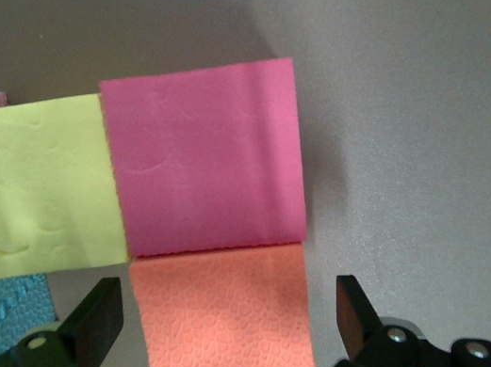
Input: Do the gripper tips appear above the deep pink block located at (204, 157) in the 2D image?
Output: No.
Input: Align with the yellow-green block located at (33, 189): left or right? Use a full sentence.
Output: The lateral correction needed for the yellow-green block located at (33, 189) is to the left.
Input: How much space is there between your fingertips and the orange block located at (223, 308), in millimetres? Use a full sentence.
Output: The orange block located at (223, 308) is located 42 millimeters from the end effector's fingertips.
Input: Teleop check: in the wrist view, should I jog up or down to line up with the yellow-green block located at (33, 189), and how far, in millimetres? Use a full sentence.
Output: In the eye-in-hand camera, the up/down gap between the gripper's aim and the yellow-green block located at (33, 189) is 51 millimeters up.
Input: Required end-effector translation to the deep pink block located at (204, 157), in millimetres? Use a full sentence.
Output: The arm brings its fingertips to the deep pink block located at (204, 157) by translating the gripper 5 millimeters to the left, 62 millimeters up and 43 millimeters back.
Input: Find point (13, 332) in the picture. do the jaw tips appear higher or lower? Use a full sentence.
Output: In the picture, the jaw tips appear higher than point (13, 332).
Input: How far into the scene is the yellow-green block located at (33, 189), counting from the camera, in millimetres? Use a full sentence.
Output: The distance between the lens and the yellow-green block located at (33, 189) is 120 millimeters.
